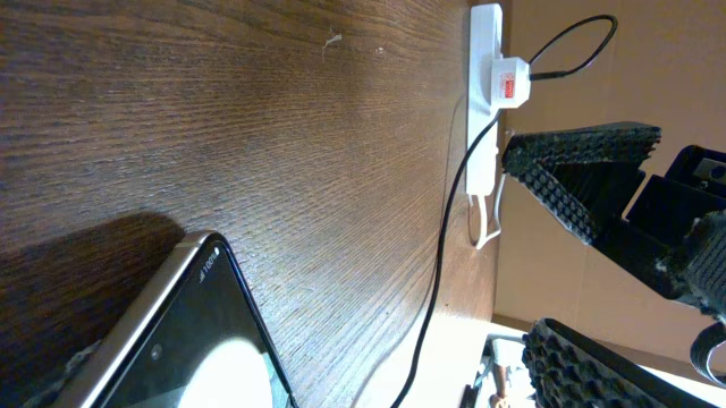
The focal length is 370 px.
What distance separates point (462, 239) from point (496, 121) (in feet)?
0.46

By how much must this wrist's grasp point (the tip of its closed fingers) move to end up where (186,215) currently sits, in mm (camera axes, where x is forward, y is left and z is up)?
(4, 47, 31)

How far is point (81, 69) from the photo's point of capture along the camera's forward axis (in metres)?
0.07

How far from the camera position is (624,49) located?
2.087ft

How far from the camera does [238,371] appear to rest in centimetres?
10.9

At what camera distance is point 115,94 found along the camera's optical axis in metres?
0.08

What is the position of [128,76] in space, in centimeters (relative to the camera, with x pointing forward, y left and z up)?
(8.3, 5.4, 2.9)

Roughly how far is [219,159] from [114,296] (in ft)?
0.15

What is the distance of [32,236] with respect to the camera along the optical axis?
0.229 ft

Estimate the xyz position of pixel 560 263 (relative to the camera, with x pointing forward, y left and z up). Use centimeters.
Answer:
(77.9, -41.9, -12.5)

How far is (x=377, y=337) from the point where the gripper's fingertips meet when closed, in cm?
14.0

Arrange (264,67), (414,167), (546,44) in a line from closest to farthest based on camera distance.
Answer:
(264,67)
(414,167)
(546,44)

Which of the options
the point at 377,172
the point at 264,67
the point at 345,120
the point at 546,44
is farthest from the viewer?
the point at 546,44

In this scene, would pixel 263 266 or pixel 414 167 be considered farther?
pixel 414 167

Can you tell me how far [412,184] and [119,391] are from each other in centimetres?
21.2

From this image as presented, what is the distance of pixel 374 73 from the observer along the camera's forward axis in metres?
0.19

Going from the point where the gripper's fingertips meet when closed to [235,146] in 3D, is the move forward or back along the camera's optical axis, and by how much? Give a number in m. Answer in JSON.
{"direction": "forward", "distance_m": 0.018}

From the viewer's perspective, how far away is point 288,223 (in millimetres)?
139

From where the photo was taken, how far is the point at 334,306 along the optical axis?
0.576ft

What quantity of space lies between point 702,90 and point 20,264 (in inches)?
33.21

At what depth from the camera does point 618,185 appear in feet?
0.61

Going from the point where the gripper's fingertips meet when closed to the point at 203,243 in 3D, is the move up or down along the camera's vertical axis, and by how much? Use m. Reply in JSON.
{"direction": "up", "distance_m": 0.024}

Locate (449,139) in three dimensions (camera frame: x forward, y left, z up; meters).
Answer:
(0.346, -0.080, 0.061)

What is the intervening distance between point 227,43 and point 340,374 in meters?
0.16

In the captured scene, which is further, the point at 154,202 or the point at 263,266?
the point at 263,266

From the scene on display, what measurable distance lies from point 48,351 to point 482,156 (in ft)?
1.32
